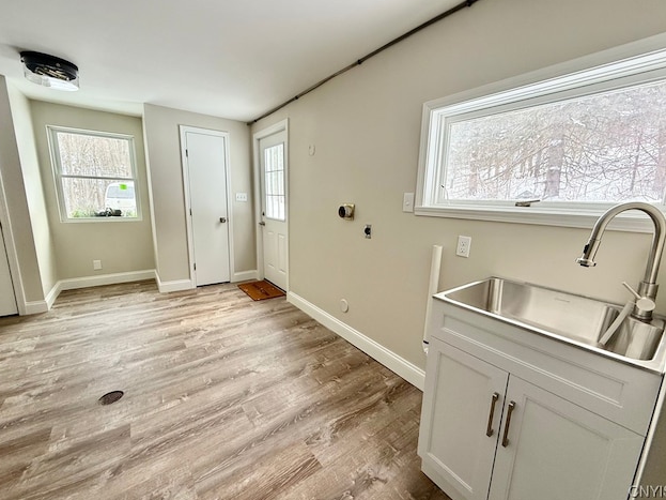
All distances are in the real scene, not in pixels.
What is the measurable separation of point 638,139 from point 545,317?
0.85m

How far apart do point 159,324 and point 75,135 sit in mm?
2861

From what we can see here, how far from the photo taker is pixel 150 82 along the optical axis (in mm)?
2624

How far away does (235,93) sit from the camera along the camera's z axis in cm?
283

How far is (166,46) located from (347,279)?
2.30 meters

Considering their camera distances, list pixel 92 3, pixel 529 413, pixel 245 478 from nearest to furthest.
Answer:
pixel 529 413
pixel 245 478
pixel 92 3

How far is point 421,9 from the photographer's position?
1.52 metres

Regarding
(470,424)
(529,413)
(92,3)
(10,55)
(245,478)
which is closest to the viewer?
(529,413)

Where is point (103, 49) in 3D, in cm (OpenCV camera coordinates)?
(-174, -152, 203)

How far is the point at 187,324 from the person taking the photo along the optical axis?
2790 mm

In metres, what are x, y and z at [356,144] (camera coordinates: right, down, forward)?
(0.19, -0.87, 2.21)

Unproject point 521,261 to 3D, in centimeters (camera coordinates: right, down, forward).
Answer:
(96, 6, 137)

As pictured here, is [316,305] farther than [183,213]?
No

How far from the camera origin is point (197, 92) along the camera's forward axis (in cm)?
284

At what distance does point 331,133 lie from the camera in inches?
96.3

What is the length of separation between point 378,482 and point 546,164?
1789mm

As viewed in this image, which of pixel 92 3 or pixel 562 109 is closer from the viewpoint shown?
pixel 562 109

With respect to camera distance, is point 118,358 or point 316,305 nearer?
point 118,358

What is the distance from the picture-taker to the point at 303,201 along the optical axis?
9.73ft

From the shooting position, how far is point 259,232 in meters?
4.22

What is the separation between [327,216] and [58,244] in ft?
12.2

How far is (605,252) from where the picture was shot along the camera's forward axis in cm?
113

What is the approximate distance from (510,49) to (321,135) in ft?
5.26
